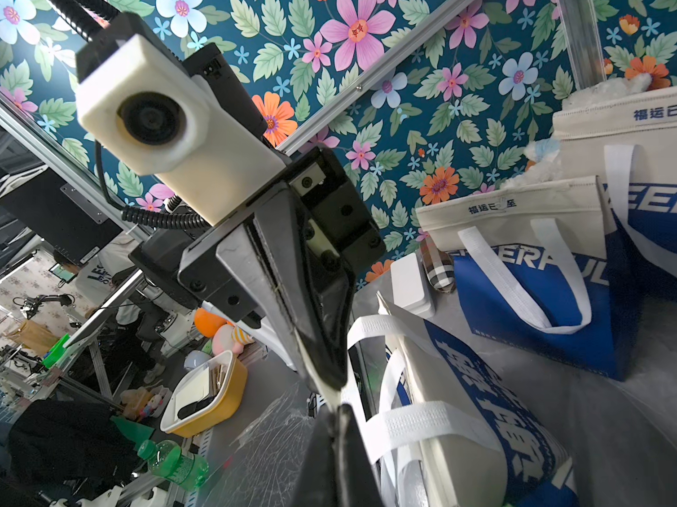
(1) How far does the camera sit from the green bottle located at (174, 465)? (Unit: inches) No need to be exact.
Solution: About 26 inches from the camera.
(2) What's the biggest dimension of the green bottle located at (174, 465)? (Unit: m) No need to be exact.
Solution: 0.16 meters, roughly.
